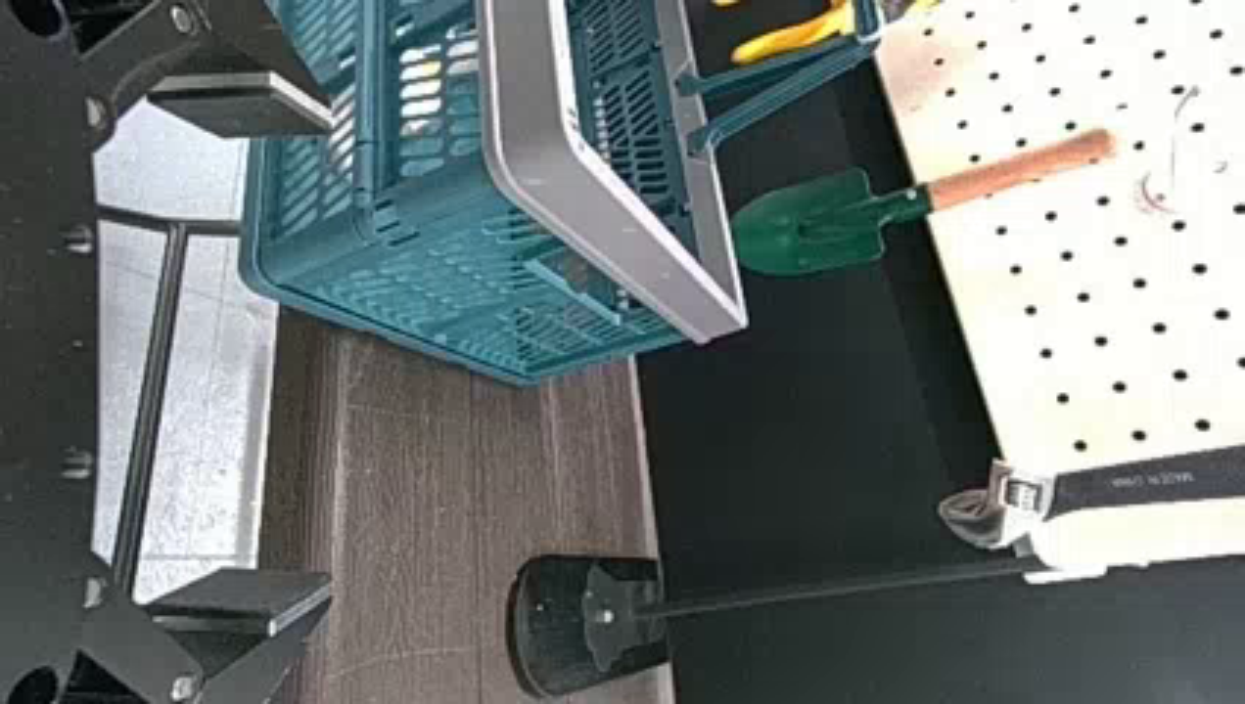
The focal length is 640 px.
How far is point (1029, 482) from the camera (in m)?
0.313
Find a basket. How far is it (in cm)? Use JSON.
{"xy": [374, 198], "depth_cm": 23.0}
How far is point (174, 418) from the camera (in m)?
0.918
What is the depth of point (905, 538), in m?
0.436
